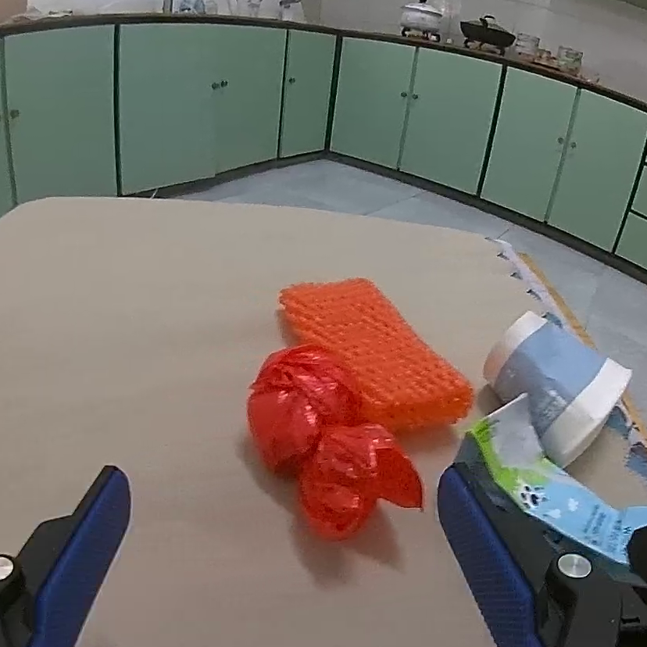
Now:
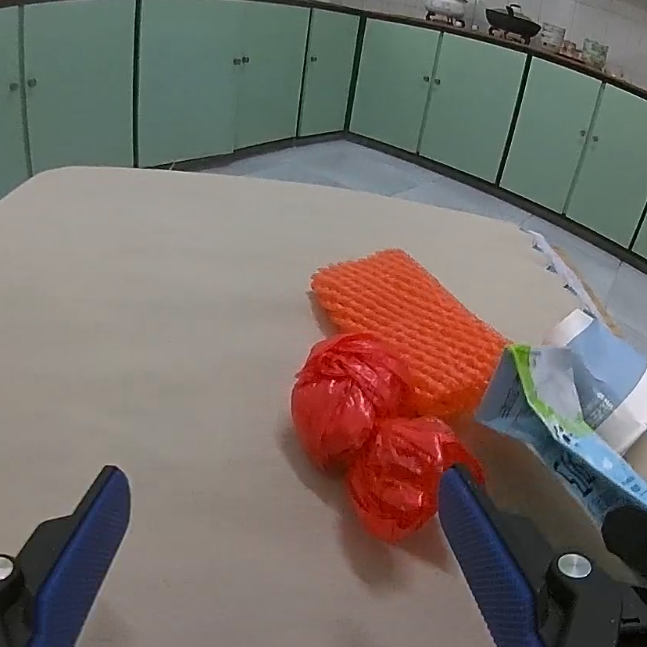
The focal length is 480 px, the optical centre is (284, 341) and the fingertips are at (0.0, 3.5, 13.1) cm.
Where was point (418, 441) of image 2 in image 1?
[354, 448]
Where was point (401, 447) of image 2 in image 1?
[339, 453]
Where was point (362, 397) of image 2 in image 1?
[307, 406]
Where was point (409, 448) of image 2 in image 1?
[347, 454]
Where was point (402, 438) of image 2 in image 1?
[340, 445]
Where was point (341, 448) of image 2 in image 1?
[289, 454]
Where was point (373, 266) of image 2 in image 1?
[332, 284]
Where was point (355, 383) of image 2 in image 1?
[301, 392]
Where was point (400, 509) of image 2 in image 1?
[338, 512]
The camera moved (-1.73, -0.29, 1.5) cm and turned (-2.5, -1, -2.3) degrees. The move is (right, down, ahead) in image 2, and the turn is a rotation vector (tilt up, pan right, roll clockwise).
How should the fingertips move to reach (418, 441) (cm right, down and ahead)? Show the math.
In image 1: (354, 448)
Lens distortion: small
Corrected for the turn = (354, 448) rotated by (2.5, 1, 2.3) degrees = (358, 429)
Parallax in x = 358 − 418 = -60 px
Pixels from centre = 358 − 284 = 74 px
Depth = (focal length × move right − pixels from centre × move ahead) / parallax = (480 × (-1.73) − 74 × 1.5) / (-60) = (-830.4 − 111) / (-60) = -941.4 / (-60) = 15.7 cm
Right of the camera ≈ 4.6 cm
Down from the camera ≈ 3.4 cm
From the fingertips = (right, down, depth) − fingertips = (4.6, 3.4, 15.7) − (0.0, 3.5, 13.1) = (4.6, -0.1, 2.6) cm
Between the fingers? no
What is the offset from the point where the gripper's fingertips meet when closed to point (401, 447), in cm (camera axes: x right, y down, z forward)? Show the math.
In image 1: (339, 453)
Lens distortion: small
Corrected for the turn = (339, 453) rotated by (2.5, 1, 2.3) degrees = (343, 434)
Parallax in x = 343 − 401 = -58 px
Pixels from centre = 343 − 284 = 59 px
Depth = (focal length × move right − pixels from centre × move ahead) / parallax = (480 × (-1.73) − 59 × 1.5) / (-58) = (-830.4 − 88.5) / (-58) = -918.9 / (-58) = 15.8 cm
Right of the camera ≈ 4.0 cm
Down from the camera ≈ 3.6 cm
From the fingertips = (right, down, depth) − fingertips = (4.0, 3.6, 15.8) − (0.0, 3.5, 13.1) = (4.0, 0.1, 2.7) cm
Between the fingers? no
